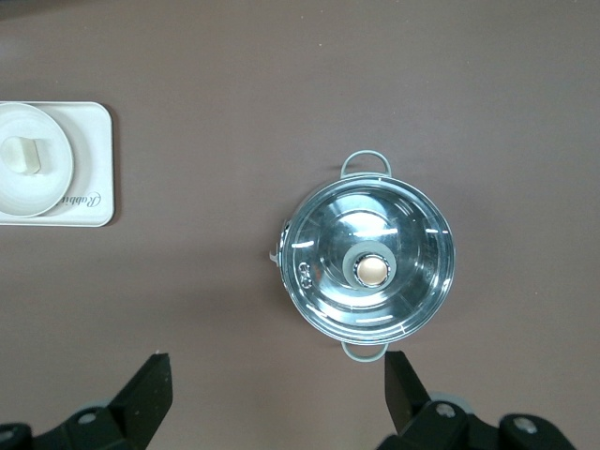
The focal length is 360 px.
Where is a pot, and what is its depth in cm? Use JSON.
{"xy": [363, 257], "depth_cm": 46.6}
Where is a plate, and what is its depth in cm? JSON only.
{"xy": [28, 196], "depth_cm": 65.9}
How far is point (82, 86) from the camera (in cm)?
64.0
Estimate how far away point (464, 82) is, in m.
0.61
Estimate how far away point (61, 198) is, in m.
0.65
